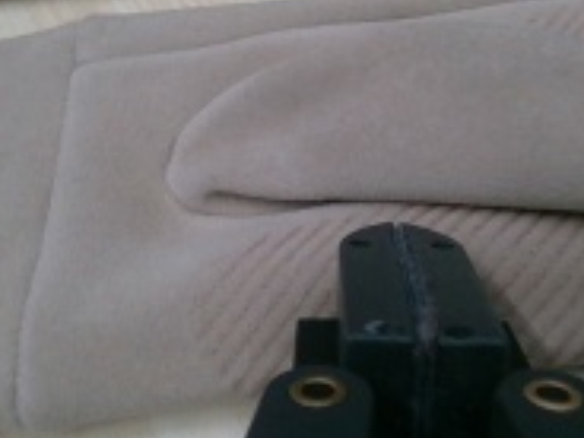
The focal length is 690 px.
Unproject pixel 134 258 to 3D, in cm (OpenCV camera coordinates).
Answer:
(-2.4, 0.6, 10.8)

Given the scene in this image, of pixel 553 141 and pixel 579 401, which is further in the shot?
pixel 553 141

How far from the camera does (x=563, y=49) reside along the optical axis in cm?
10.5

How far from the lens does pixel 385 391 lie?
0.237 feet

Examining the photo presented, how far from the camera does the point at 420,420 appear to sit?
0.073 meters

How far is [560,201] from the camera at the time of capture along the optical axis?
97 mm

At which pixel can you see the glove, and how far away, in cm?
[417, 198], 10.3 cm

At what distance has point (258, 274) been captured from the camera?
100 millimetres

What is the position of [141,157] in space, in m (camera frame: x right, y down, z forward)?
(-0.027, -0.011, 0.125)

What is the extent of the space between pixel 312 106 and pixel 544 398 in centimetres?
6.5

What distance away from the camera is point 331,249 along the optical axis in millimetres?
100

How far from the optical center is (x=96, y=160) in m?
0.125

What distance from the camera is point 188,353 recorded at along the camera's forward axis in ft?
0.322

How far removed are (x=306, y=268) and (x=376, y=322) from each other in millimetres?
26

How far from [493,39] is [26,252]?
0.082 meters

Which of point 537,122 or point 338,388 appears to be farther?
point 537,122

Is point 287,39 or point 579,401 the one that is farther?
point 287,39

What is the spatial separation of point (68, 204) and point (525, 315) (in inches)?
2.99
